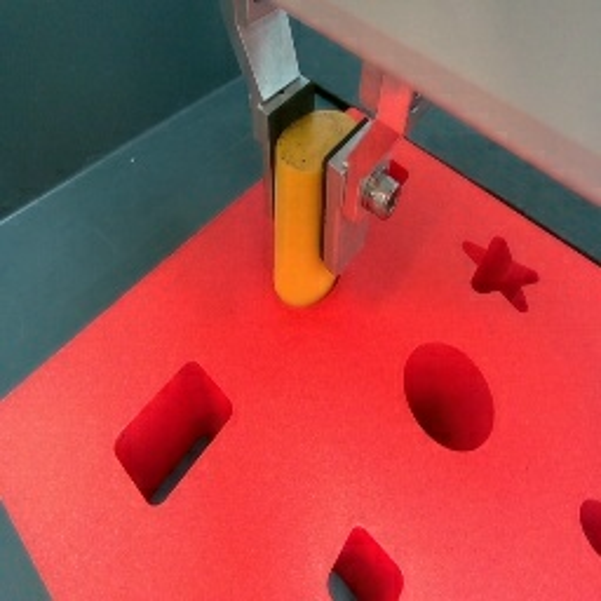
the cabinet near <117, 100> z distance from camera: Not found.
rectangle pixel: <174, 430>
